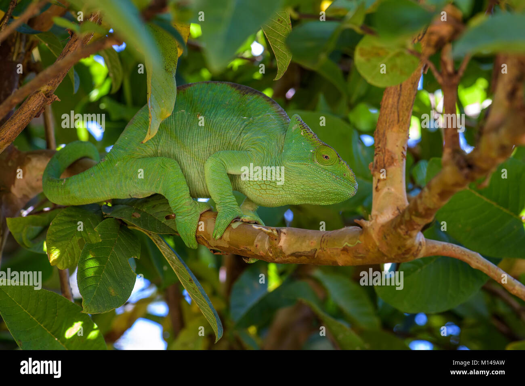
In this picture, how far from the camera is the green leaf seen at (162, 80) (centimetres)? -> Roughly 66.3cm
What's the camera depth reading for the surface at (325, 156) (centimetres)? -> Roughly 78.0cm
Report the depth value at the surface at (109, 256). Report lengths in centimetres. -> Roughly 77.1cm
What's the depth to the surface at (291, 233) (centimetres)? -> Roughly 71.0cm
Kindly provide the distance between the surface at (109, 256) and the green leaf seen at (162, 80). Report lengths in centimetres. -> Roughly 21.5cm
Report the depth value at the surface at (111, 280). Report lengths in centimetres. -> Roughly 75.9cm
